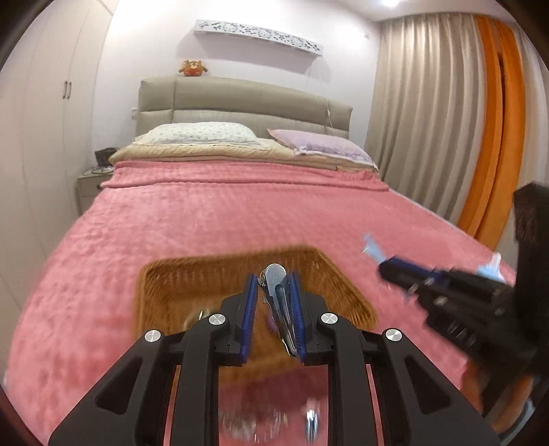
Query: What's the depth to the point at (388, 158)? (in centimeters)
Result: 196.8
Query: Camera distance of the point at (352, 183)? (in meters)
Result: 1.161
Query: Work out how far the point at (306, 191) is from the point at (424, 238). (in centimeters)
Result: 52.2
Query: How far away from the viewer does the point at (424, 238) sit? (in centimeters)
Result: 63.7
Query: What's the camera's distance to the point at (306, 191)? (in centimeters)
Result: 88.8
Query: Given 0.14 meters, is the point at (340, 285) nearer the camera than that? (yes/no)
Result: No
